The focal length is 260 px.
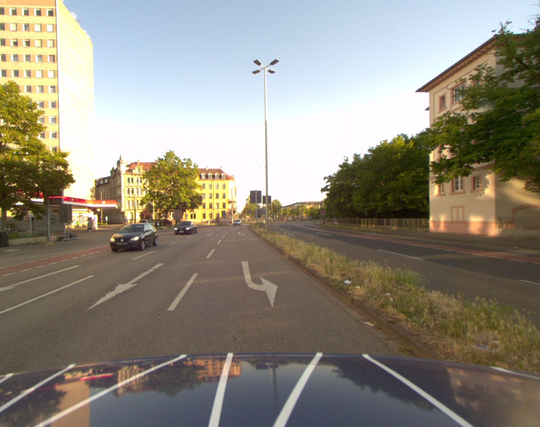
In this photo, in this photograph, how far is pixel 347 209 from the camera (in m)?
44.4

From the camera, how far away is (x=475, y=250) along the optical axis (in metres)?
14.3

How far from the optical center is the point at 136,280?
6863mm

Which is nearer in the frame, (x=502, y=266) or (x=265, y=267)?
(x=265, y=267)

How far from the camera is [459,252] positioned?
1347 cm

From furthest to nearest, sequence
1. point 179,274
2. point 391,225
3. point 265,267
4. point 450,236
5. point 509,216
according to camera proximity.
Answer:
point 391,225 > point 450,236 > point 509,216 > point 265,267 > point 179,274

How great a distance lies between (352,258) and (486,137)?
14.9 metres

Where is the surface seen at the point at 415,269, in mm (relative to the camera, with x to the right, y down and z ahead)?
(4324, 1732, 8863)

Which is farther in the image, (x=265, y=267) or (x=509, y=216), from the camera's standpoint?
(x=509, y=216)

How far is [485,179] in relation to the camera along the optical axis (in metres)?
20.6

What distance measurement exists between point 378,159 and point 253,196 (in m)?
26.9

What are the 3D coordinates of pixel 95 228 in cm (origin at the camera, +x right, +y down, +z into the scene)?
(-2774, 240, 3771)

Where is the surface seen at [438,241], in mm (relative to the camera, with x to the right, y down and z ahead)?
(10971, 1932, 19652)

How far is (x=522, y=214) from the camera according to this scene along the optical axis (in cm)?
2015

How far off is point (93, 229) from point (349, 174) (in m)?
38.0

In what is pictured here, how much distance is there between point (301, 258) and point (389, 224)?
27.6m

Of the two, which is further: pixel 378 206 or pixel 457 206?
pixel 378 206

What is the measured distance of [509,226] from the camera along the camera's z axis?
785 inches

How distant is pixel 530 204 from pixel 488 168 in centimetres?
333

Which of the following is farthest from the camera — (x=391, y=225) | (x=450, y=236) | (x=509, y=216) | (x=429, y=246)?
(x=391, y=225)

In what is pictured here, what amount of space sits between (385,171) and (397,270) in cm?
2843

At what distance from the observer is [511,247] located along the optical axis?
51.0 ft

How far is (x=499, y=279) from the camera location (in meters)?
7.68
